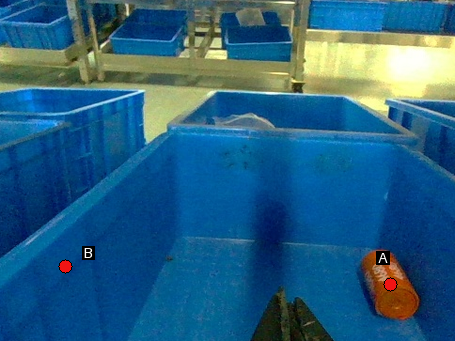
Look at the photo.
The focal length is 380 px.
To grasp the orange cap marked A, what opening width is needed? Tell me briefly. Probably around 4.6 cm.
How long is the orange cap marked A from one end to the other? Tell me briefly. 8.9 cm, roughly.
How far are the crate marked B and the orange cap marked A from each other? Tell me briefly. Best guess: 32.5 cm.
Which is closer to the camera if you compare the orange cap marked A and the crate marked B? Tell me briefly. Closer: the crate
